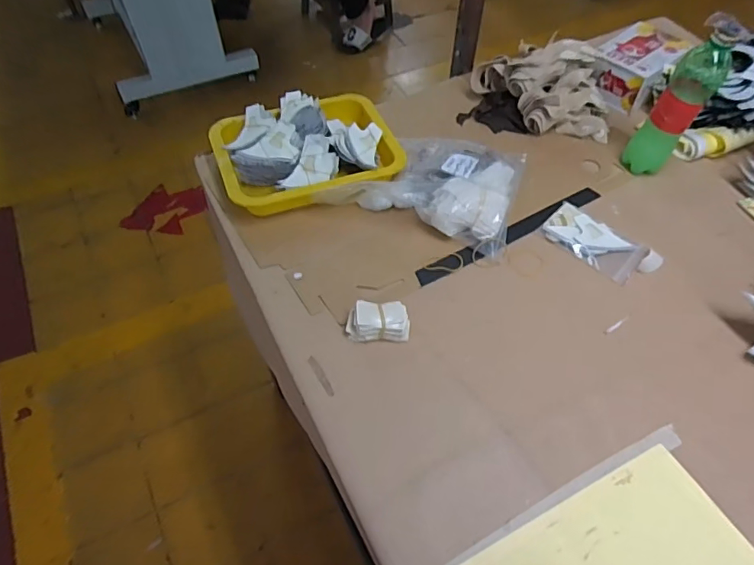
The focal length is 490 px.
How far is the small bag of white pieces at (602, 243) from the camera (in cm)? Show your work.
Opposite edges: (550, 217), (639, 269)
Physical span ~ 13.8 cm
Span in pixels = sqrt((639 - 550)**2 + (269 - 217)**2) = 103 px
Depth = focal length * physical span / span in pixels = 490 * 13.8 / 103 = 65.7 cm
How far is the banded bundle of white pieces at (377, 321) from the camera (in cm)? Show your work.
Opposite edges: (345, 322), (410, 322)
Physical span ~ 7.5 cm
Span in pixels = 410 - 345 = 65 px
Depth = focal length * physical span / span in pixels = 490 * 7.5 / 65 = 56.5 cm
